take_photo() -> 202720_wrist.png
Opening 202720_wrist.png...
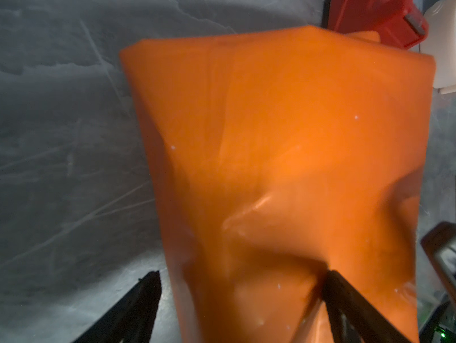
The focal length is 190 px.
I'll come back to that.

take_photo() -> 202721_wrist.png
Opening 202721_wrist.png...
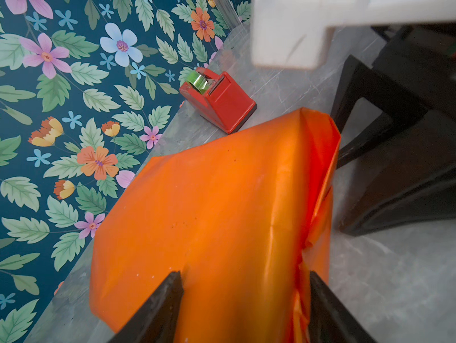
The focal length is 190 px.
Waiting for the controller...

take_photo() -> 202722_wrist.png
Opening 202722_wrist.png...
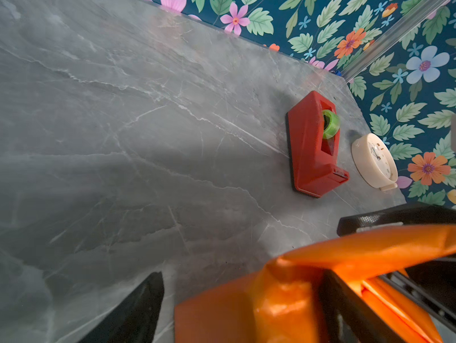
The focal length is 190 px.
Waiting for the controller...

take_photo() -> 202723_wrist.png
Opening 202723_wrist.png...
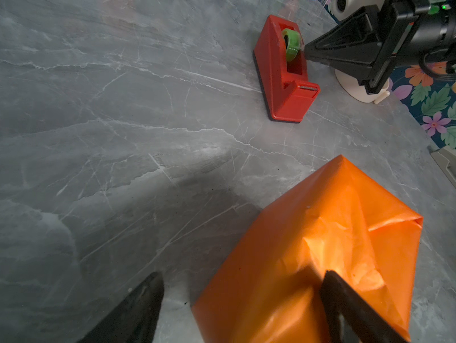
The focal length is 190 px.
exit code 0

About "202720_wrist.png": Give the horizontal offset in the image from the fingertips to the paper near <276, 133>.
12 mm to the right
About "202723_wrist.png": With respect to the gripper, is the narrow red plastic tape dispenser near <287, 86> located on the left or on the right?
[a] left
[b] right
b
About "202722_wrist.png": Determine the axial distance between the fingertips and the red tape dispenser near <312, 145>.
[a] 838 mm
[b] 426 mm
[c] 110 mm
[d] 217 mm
d
